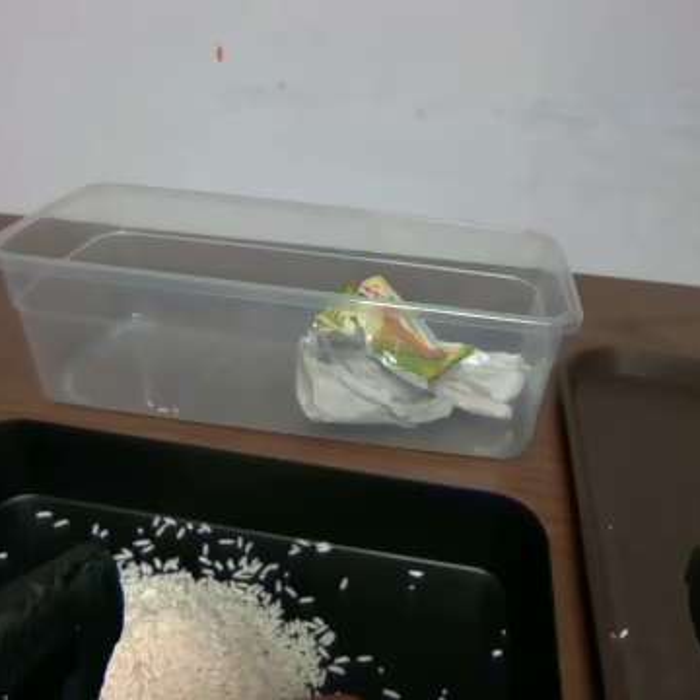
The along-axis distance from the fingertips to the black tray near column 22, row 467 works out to 7 in.
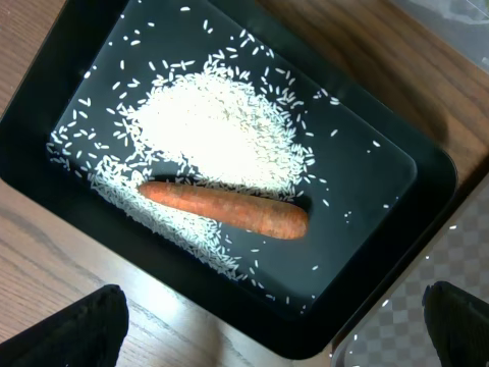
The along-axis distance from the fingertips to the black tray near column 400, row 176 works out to 6 in.
